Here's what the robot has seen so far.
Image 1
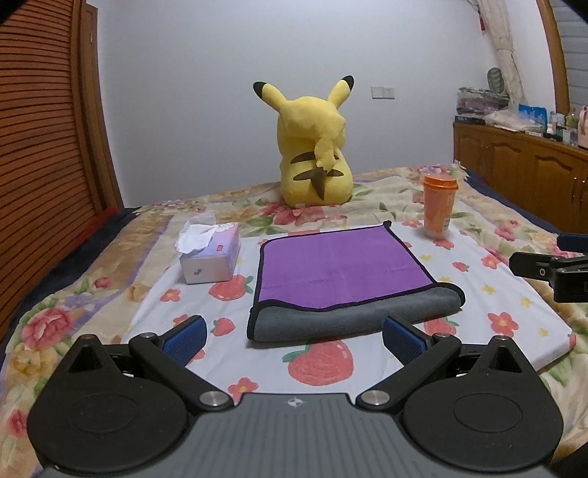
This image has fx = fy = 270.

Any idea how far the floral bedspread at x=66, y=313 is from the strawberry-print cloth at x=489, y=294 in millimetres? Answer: about 749 millimeters
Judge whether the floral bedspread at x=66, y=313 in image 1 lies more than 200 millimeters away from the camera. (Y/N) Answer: Y
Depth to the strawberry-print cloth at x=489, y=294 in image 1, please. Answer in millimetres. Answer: about 362 millimeters
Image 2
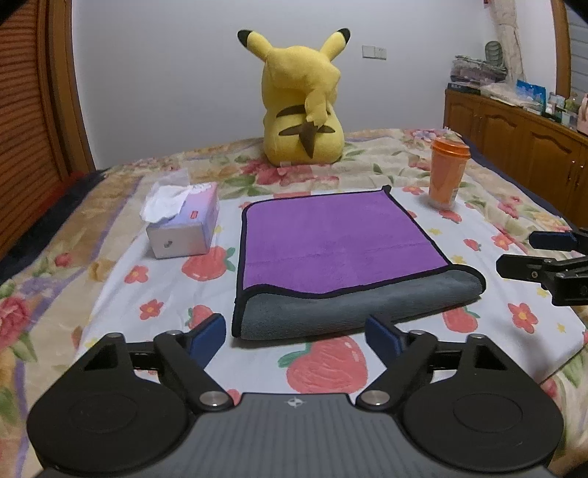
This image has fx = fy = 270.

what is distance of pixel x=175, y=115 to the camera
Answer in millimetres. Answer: about 1437 millimeters
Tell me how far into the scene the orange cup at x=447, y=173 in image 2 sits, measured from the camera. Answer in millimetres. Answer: about 444 millimeters
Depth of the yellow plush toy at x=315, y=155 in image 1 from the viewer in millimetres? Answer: about 765 millimeters
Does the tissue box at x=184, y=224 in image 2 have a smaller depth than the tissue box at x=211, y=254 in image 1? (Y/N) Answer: Y
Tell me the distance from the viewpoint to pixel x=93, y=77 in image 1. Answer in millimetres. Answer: about 1197 millimeters
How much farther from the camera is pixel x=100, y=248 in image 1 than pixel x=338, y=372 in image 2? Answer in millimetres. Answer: 402 millimeters
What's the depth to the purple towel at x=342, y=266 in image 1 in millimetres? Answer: about 485 millimeters
